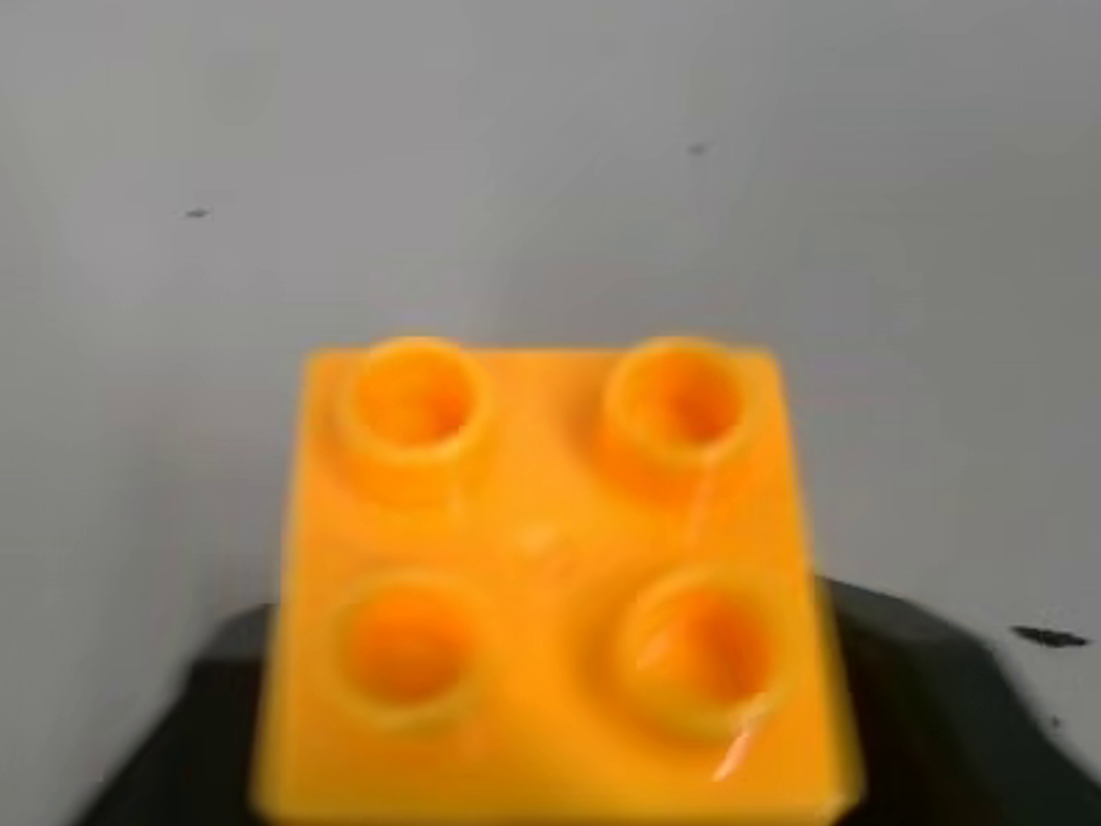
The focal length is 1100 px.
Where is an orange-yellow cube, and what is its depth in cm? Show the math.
Pixel: (554, 705)
Edge pixels: (273, 635), (832, 635)
Size in pixels = 832 − 273 = 559 px
Actual size ≈ 3.4 cm
Distance = focal length × actual size / size in pixels = 1100 × 3.4 / 559 = 6.7 cm
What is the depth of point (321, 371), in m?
0.076
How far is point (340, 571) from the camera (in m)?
0.070
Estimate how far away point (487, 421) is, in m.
0.069
